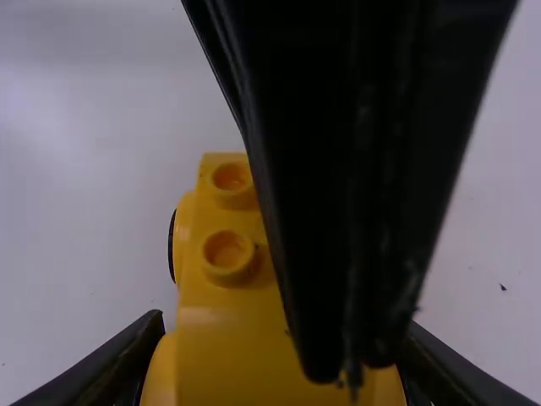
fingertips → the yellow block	3.6 centimeters
